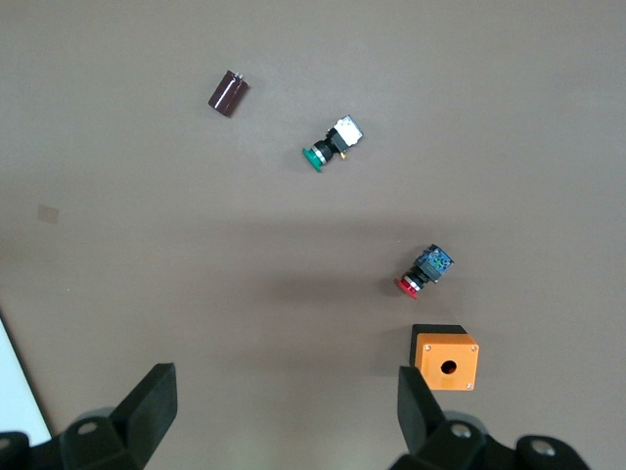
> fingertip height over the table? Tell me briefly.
The tips are 38.9 cm up.
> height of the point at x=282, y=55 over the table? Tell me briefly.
Its height is 0.0 cm.
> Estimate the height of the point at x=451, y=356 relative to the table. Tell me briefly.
Its height is 5.8 cm.
